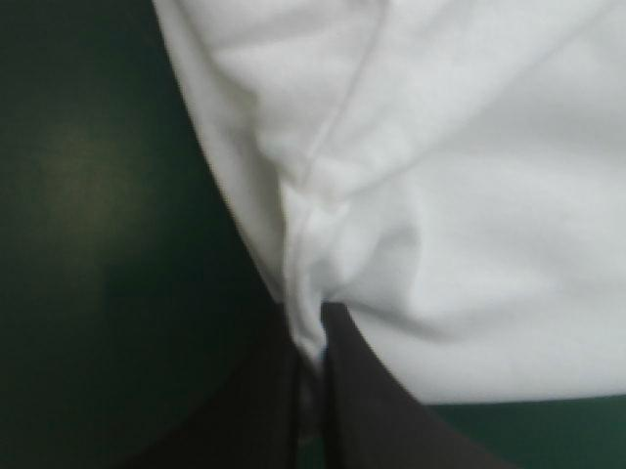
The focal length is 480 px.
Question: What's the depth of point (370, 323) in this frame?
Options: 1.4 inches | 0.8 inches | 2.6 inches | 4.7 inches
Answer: 4.7 inches

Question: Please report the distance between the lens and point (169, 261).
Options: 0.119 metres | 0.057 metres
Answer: 0.119 metres

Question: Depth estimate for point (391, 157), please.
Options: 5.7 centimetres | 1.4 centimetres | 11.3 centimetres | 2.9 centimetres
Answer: 11.3 centimetres

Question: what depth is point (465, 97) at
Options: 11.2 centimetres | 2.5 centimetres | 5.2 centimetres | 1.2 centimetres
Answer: 11.2 centimetres

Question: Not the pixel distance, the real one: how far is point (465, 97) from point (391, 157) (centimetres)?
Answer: 2.2 centimetres

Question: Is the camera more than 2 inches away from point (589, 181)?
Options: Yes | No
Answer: Yes

